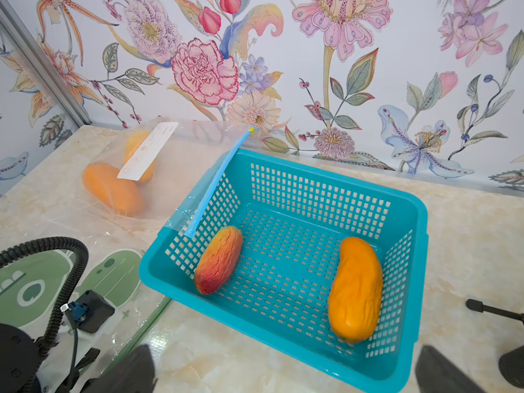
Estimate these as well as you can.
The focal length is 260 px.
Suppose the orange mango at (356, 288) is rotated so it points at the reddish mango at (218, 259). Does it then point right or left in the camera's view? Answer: Left
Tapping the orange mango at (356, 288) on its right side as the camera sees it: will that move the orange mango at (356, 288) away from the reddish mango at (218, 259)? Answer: No
